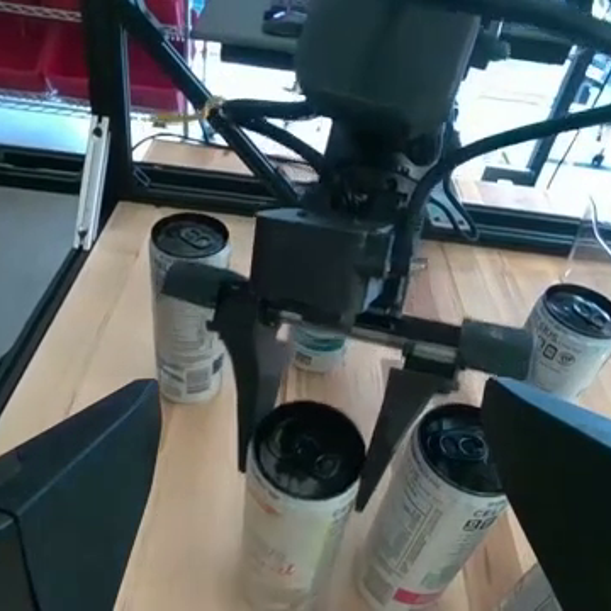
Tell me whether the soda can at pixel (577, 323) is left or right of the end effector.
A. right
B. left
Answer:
A.
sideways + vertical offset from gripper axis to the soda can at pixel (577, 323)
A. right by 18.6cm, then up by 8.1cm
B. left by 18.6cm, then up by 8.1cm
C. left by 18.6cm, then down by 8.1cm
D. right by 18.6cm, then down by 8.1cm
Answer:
D.
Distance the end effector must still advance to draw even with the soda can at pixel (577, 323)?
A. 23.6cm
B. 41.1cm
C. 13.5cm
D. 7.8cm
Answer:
A.
